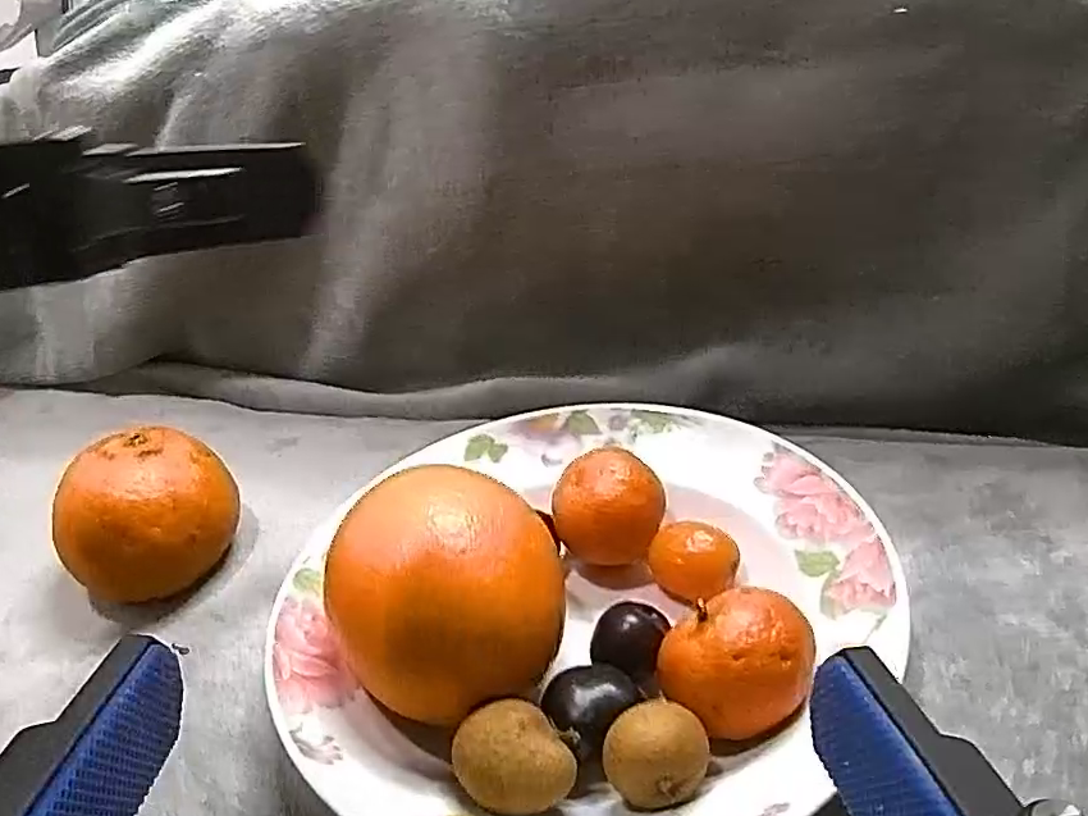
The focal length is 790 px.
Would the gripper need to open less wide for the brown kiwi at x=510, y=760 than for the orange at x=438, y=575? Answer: yes
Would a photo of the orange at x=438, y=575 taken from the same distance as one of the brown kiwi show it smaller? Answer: no
